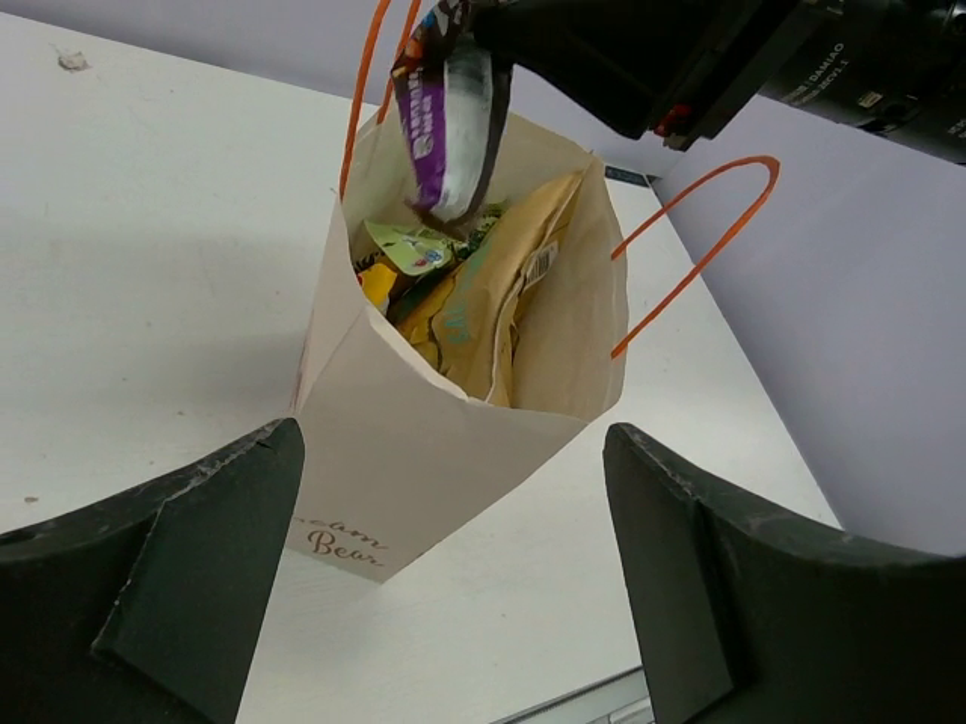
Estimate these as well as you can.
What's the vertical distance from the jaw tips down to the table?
The drop is 32.1 centimetres.
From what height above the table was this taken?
The camera is at 44.1 centimetres.
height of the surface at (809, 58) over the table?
Its height is 40.1 centimetres.
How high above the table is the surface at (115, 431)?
Its height is 0.0 centimetres.
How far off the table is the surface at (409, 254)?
It's 20.3 centimetres up.
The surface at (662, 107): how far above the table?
Its height is 36.0 centimetres.
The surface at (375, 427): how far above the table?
Its height is 20.5 centimetres.
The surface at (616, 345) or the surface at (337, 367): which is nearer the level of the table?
The surface at (337, 367) is lower.
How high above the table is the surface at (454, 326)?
Its height is 22.5 centimetres.
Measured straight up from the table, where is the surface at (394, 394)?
It's 23.9 centimetres up.
